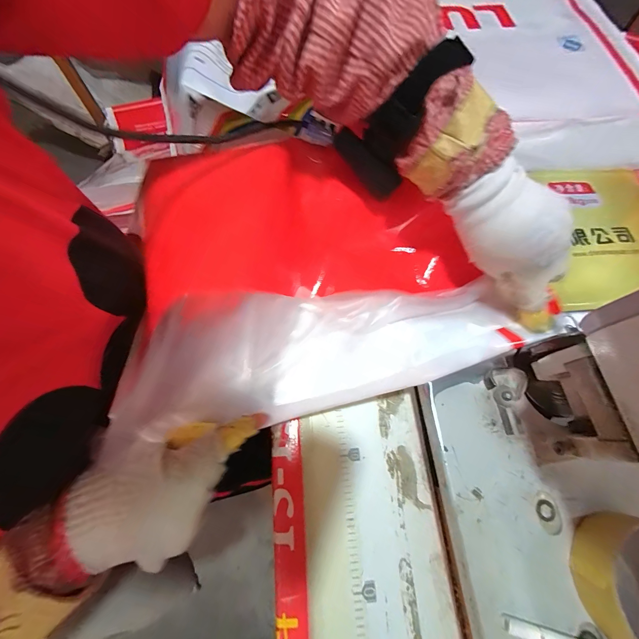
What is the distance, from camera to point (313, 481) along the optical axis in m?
0.26

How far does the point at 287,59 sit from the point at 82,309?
0.671 feet

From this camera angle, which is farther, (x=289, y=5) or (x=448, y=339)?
(x=448, y=339)

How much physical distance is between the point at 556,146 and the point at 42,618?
686mm

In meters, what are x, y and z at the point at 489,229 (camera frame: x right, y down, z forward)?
(0.133, -0.070, 0.226)

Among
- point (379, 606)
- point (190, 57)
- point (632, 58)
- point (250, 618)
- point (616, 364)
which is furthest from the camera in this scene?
point (250, 618)

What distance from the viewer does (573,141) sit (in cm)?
40.0

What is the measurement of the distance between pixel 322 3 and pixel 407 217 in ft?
0.57

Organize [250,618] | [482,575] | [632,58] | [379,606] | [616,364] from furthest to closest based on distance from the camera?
[250,618], [632,58], [379,606], [482,575], [616,364]

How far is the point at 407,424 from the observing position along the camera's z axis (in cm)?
28.2

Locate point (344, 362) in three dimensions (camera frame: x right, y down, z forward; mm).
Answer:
(24, 41, 272)

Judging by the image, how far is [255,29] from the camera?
0.567 feet

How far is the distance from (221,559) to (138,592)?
55.6 cm

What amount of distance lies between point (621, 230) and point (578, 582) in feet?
1.23

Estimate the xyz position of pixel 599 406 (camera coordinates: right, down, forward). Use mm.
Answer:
(173, 54, 179)

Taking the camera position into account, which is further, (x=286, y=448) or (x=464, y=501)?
(x=286, y=448)

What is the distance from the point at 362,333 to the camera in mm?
274

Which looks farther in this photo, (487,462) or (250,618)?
(250,618)

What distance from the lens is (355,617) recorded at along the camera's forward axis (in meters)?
0.23

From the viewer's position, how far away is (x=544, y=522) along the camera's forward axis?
215 mm

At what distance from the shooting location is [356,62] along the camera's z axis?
0.617ft

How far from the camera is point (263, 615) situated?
79.2cm

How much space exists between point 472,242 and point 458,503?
0.670 ft
